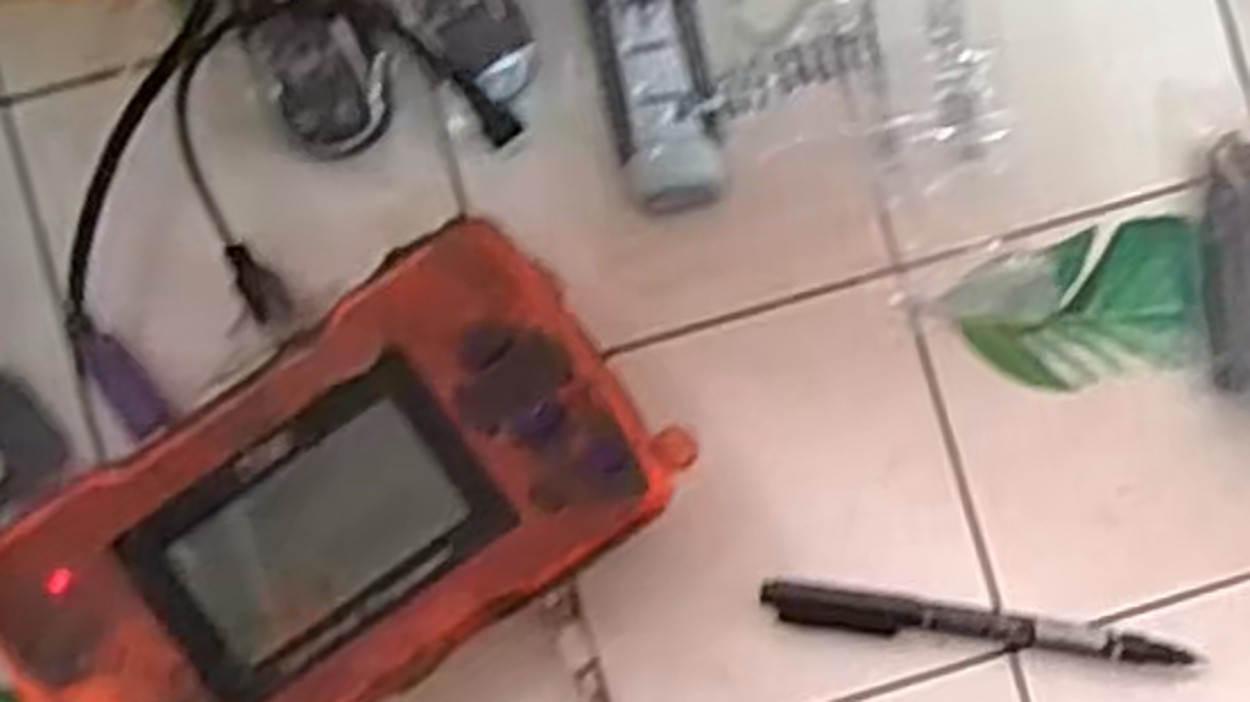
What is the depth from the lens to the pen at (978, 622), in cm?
43.9
